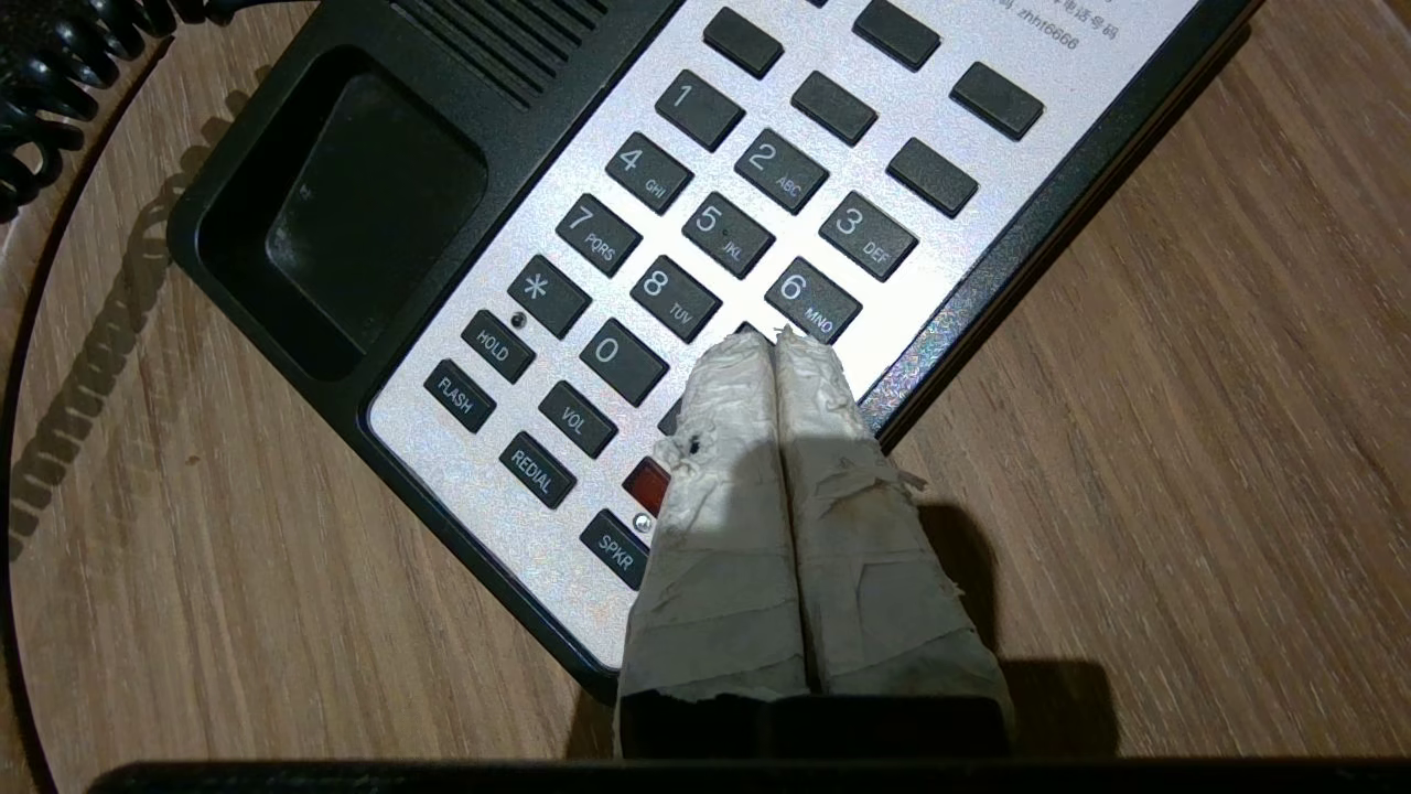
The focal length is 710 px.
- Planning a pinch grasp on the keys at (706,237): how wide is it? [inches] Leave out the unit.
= 0.4
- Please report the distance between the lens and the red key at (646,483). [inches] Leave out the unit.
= 5.2
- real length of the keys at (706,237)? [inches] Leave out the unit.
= 0.6
